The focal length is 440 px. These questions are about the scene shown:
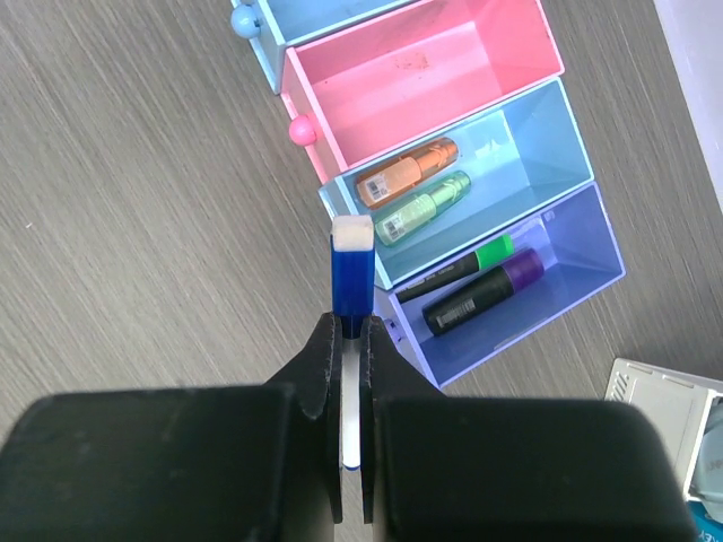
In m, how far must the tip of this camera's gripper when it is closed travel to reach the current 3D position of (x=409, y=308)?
0.204

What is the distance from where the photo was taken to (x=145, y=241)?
0.303 meters

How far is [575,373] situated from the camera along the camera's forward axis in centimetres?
39.6

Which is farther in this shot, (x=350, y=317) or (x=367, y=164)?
(x=367, y=164)

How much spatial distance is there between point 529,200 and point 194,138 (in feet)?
0.794

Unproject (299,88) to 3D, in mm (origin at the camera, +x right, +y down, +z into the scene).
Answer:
(-37, -105, 256)

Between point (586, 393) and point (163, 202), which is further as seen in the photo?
point (586, 393)

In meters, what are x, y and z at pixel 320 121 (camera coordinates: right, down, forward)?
(-0.024, -0.084, 0.249)

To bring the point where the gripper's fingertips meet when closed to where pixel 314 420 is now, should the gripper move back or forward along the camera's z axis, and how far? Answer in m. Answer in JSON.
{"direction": "back", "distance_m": 0.084}

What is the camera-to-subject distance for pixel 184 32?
0.298m

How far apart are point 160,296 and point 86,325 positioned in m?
0.052

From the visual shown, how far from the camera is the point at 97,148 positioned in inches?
11.46

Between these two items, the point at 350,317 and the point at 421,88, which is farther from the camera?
the point at 421,88

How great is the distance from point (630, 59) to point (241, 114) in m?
0.337

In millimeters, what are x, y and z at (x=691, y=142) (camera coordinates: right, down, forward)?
(305, -119, 406)

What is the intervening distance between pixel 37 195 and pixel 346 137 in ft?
0.687

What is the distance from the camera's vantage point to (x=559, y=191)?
0.990 ft

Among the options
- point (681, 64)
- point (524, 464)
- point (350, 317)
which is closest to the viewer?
point (524, 464)

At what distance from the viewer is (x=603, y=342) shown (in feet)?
1.316

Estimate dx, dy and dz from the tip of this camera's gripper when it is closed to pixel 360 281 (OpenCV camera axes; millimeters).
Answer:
(2, -15, -17)

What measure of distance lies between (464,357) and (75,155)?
0.292 m

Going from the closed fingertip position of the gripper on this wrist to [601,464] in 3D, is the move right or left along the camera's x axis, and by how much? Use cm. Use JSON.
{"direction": "right", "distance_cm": 1.9}

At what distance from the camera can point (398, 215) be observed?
32.6cm

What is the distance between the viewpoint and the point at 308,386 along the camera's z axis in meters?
0.084

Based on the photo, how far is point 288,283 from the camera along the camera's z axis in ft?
1.079

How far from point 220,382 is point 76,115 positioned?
0.671 feet

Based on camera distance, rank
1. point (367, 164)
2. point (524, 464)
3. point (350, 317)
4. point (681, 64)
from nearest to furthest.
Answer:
point (524, 464)
point (350, 317)
point (367, 164)
point (681, 64)
